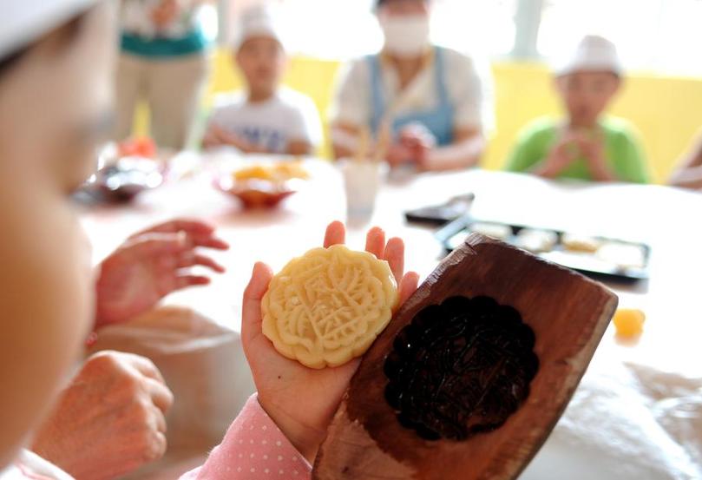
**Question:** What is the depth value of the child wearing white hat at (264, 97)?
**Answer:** approx. 321 centimetres

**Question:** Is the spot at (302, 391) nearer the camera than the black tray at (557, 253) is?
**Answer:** yes

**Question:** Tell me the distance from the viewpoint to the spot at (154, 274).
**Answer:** approx. 149 centimetres

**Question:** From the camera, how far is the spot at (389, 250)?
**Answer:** approx. 113 centimetres

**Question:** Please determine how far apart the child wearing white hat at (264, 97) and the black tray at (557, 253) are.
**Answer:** approx. 178 centimetres

